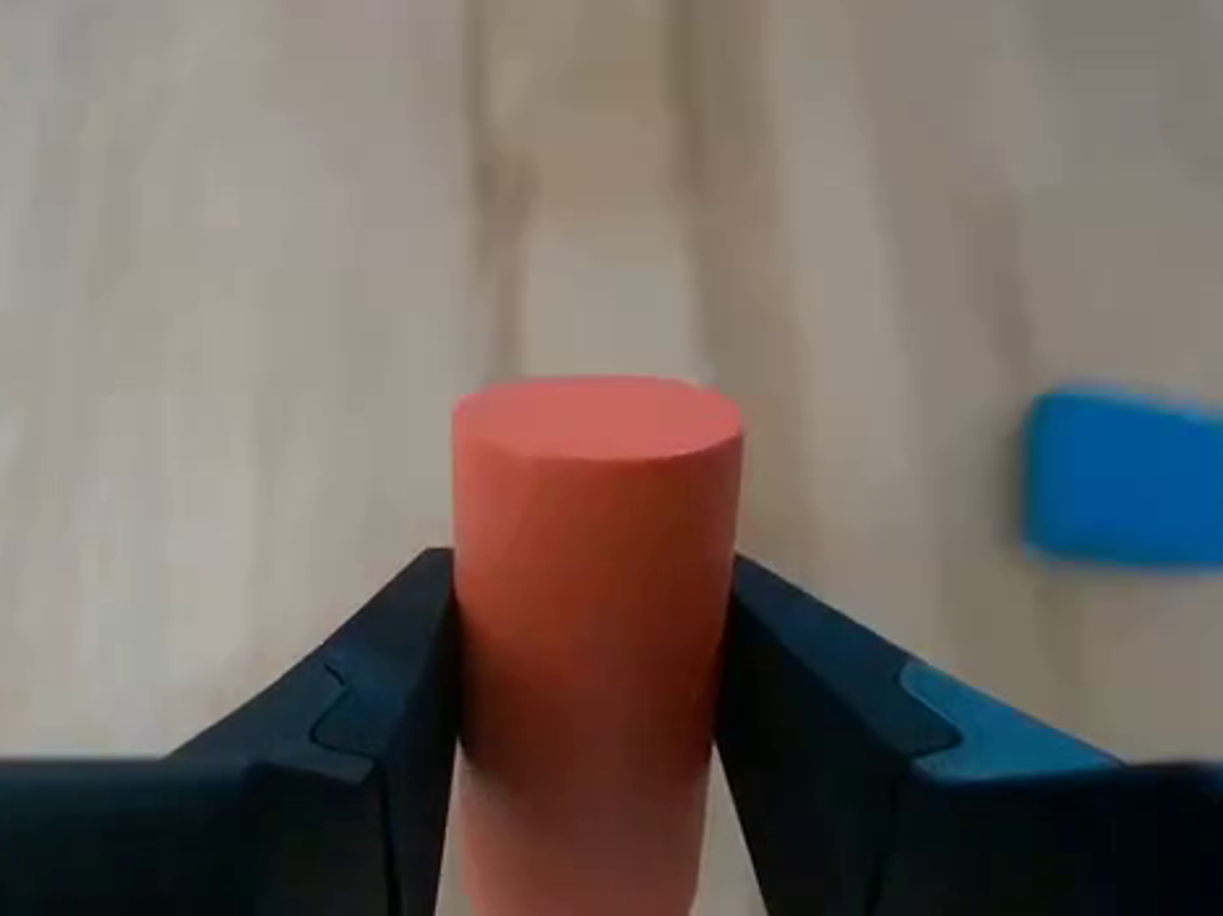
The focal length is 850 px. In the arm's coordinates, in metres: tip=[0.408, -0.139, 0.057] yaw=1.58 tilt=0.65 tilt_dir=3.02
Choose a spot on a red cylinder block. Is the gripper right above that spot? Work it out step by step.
Red cylinder block: pixel (595, 536)
Going straight down, the gripper lands at: (574, 602)
Gap right in the image ≈ -0.005 m, ignoring height (the point only appears right of the landing spot because of the viewpoint)
Gap up in the image ≈ 0.001 m
Image right, in the arm's axes = (cos(yaw), sin(yaw)) = (cos(1.58), sin(1.58)) = (-0.009, 1.000)
Image up, in the arm's axes = (-sin(yaw), cos(yaw)) = (-1.000, -0.009)
Move = gap right × image right + gap up × image up = -0.005 × (-0.009, 1.000) + 0.001 × (-1.000, -0.009) = (-0.001, -0.005) m
Target = tip + move = (0.408, -0.139) + (-0.001, -0.005) = (0.407, -0.144) m
Distance to move = √((-0.001)² + (-0.005)²) = 0.005 m
Lined up (within 0.02 m)? 0.005 < 0.02, so yes
